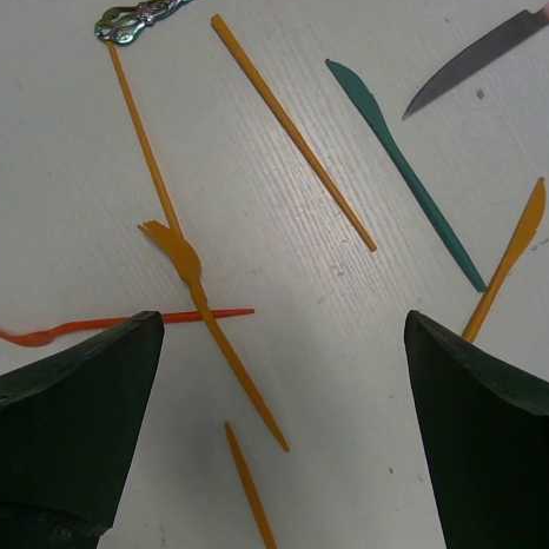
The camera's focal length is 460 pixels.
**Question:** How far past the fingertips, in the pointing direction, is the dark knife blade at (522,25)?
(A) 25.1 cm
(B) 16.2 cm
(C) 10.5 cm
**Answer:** A

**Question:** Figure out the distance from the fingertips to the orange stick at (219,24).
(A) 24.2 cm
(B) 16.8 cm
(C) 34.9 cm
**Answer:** A

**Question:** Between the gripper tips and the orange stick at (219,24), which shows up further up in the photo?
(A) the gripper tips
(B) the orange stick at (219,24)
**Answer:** B

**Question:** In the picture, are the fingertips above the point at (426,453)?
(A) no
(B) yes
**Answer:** B

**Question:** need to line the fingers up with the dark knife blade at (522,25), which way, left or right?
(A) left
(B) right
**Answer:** B

